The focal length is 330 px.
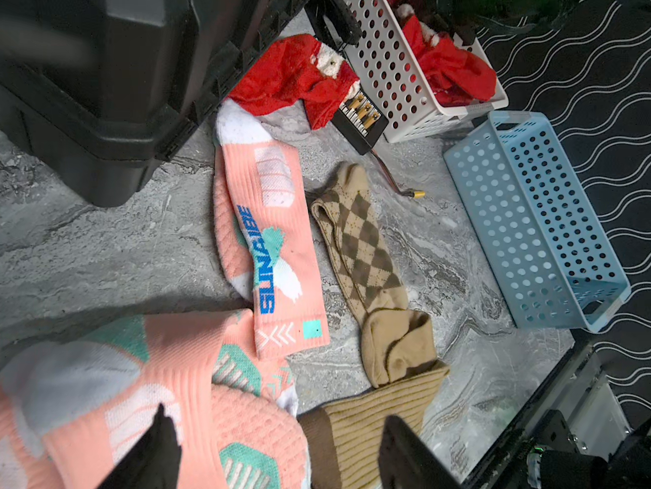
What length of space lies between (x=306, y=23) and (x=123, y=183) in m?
0.365

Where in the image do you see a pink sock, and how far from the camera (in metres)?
[245, 461], 0.219 metres

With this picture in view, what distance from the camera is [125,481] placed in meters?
0.064

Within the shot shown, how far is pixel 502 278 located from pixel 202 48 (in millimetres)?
497

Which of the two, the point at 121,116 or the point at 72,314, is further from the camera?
the point at 72,314

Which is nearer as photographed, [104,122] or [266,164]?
[104,122]

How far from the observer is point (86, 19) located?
11.0cm

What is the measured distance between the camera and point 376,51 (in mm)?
448

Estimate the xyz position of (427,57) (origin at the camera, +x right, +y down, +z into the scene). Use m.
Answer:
(0.124, -0.220, 0.442)

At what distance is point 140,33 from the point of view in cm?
11.7

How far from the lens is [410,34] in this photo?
0.430 m

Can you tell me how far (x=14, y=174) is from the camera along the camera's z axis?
20.3 centimetres

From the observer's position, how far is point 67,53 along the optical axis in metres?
0.122

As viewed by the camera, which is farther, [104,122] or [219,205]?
[219,205]

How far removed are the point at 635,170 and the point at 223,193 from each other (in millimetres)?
609

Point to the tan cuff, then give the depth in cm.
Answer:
(358,441), 29.5 cm

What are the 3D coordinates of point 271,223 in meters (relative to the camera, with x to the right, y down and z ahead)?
(-0.051, -0.018, 0.299)

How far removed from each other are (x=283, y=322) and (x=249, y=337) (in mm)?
30

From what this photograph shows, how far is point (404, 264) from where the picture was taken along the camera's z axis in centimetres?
41.8
